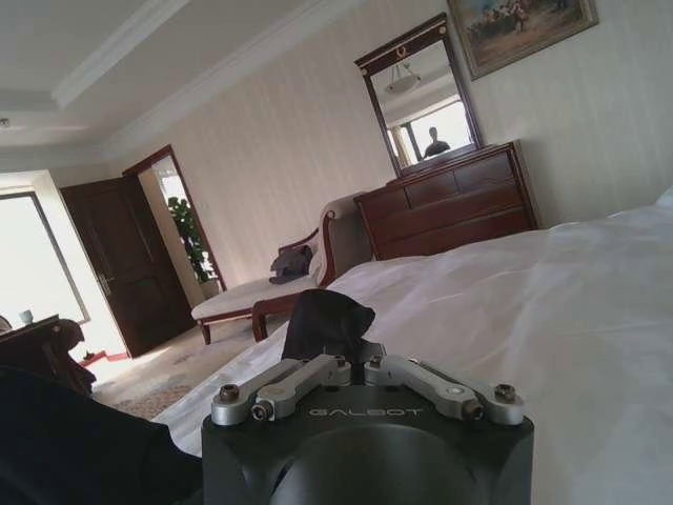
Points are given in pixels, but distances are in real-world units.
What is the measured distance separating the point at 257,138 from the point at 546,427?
3.831 meters

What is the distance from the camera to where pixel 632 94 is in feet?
8.306

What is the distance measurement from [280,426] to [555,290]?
692 millimetres

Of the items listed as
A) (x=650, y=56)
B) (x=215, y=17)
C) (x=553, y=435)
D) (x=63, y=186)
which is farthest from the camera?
(x=63, y=186)

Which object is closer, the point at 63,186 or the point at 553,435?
the point at 553,435

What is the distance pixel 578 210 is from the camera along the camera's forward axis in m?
2.827

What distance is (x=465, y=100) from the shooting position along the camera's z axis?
2.936 m

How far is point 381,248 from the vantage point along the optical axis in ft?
10.126

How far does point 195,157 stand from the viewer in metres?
4.312

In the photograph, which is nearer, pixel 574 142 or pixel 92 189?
pixel 574 142

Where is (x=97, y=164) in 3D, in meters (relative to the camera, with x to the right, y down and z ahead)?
(-2.733, -1.073, 4.749)

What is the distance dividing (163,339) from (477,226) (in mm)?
3828

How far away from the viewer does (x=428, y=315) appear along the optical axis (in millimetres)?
804

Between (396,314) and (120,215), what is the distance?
471.4 cm

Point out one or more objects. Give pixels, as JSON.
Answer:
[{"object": "black fabric", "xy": [327, 309]}, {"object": "shirt", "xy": [63, 443]}]

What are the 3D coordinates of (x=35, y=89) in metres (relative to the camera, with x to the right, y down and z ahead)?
(-2.473, -1.392, 3.389)

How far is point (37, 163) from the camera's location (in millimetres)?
4243

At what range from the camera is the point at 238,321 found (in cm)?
445.9
